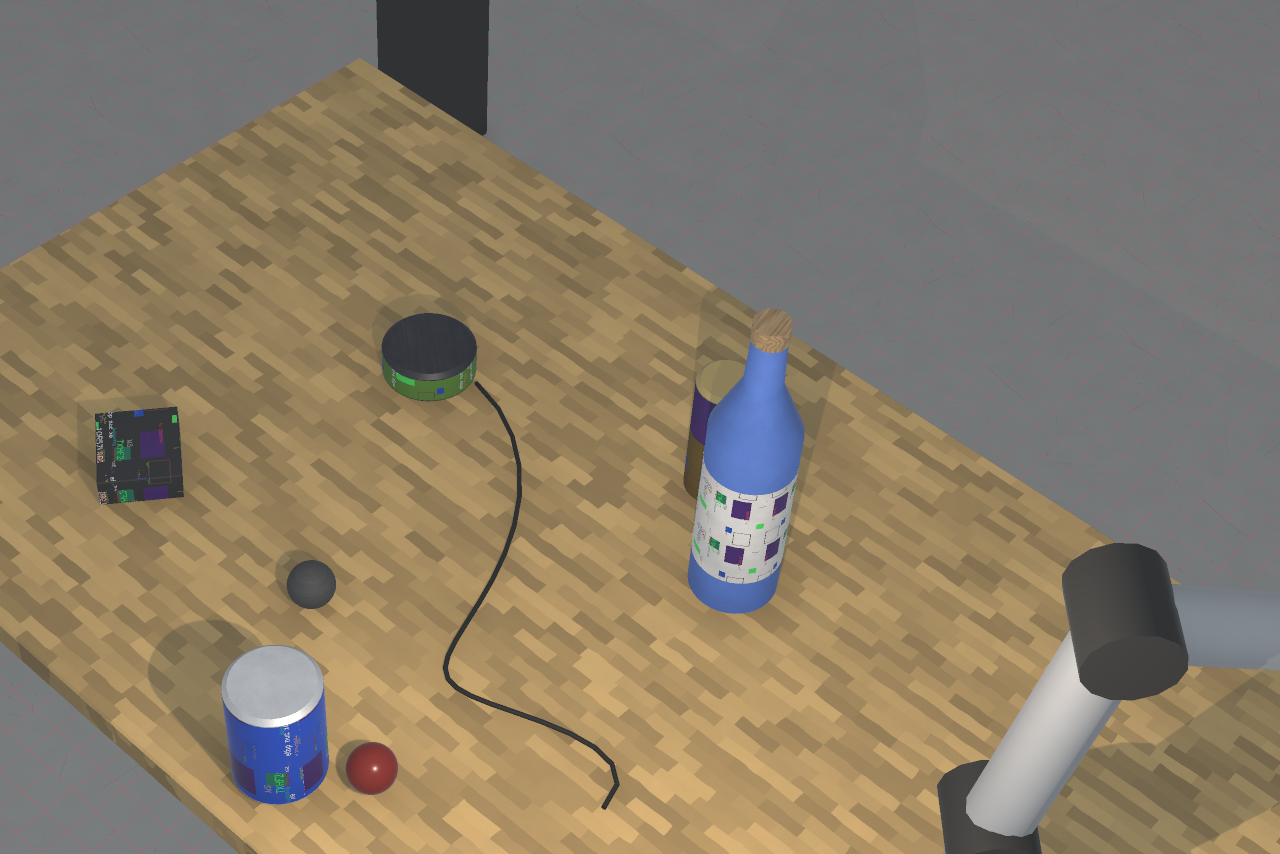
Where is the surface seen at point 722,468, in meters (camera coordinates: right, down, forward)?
(0.064, 0.032, 1.659)

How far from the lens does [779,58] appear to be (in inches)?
139.38

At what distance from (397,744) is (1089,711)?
1.955 ft

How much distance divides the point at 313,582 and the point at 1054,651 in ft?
2.003

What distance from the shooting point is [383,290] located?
2009 mm

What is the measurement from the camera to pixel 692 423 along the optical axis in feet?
5.913

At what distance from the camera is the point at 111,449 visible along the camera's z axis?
1815 mm

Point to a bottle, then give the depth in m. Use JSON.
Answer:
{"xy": [748, 478], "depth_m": 1.653}

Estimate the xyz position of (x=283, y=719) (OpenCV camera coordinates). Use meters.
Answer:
(-0.257, 0.211, 1.545)

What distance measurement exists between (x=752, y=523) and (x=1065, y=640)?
43.6cm

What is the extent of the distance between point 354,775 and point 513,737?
0.135 meters

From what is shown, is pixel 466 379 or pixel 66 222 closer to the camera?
pixel 466 379

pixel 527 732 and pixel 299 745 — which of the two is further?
pixel 527 732

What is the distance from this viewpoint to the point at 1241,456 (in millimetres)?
2994

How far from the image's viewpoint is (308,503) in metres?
1.826

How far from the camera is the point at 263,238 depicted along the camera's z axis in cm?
204.7

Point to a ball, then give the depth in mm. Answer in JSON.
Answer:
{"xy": [371, 768], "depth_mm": 1607}

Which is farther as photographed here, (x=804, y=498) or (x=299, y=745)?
(x=804, y=498)

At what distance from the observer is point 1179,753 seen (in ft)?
5.614
